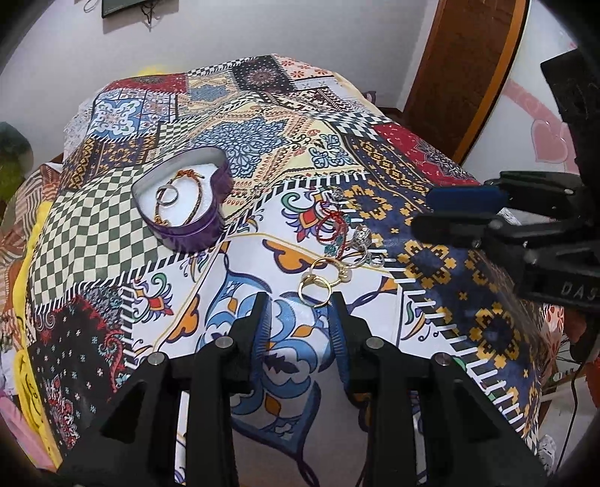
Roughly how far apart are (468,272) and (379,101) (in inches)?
85.52

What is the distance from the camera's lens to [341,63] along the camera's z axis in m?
1.29

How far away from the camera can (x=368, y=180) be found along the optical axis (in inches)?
8.22

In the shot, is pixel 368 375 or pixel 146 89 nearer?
pixel 368 375

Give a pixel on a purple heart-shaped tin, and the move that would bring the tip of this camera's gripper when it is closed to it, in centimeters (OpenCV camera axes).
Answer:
(184, 204), offset (-10.1, -6.6, 5.0)

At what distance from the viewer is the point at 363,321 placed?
3.70 inches

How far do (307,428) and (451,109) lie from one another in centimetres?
206.2

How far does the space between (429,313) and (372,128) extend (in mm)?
294

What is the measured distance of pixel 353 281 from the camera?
0.447ft

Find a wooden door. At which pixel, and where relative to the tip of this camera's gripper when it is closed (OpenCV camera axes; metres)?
[458, 75], offset (1.220, -1.323, 0.982)

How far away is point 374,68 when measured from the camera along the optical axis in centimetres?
141.3

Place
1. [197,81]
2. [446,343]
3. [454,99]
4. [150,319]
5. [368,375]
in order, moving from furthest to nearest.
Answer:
1. [454,99]
2. [197,81]
3. [150,319]
4. [446,343]
5. [368,375]

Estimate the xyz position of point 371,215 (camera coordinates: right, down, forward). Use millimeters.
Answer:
(56, -21, 176)

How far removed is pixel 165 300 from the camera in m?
0.15

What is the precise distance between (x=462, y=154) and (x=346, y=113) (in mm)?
1029

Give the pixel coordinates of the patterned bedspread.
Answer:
(94, 210)

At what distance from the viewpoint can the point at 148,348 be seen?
0.12 meters

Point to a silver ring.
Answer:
[168, 196]

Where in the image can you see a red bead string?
(332,227)

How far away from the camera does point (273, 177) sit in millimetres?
204

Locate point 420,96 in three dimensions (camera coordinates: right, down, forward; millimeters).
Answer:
(1060, -1285, 1550)

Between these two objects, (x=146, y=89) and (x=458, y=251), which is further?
(x=146, y=89)
